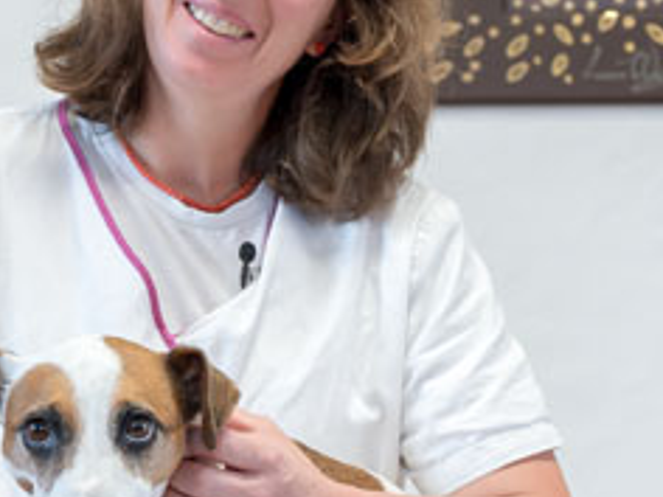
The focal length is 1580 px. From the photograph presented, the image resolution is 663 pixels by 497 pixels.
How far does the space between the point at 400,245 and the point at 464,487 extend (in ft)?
0.72

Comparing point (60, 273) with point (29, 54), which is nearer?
point (60, 273)

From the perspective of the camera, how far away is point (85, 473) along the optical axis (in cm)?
95

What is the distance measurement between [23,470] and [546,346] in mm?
1132

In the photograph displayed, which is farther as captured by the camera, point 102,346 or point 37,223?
point 37,223

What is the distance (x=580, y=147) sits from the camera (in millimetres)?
2043

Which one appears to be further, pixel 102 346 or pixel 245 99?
pixel 245 99

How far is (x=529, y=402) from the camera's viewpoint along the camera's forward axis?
1.39m

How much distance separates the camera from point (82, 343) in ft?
3.34

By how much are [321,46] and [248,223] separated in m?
0.18

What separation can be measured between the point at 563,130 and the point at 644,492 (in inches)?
18.4

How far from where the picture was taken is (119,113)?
4.57ft

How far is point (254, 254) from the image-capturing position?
4.52ft

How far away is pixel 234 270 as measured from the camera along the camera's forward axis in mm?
1377

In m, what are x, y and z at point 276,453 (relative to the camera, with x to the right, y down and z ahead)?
(-0.04, 0.14, 1.09)

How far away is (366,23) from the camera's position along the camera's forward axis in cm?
143

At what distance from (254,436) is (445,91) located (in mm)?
996

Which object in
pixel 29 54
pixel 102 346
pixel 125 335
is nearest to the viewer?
pixel 102 346

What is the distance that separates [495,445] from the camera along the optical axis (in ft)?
4.45

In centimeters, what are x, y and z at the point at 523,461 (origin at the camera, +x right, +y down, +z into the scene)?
(16, 18, 137)

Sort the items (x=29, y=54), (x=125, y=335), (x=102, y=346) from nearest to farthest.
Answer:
(x=102, y=346) → (x=125, y=335) → (x=29, y=54)

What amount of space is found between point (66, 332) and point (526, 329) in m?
0.88

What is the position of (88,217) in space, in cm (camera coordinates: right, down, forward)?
(-21, -3, 134)
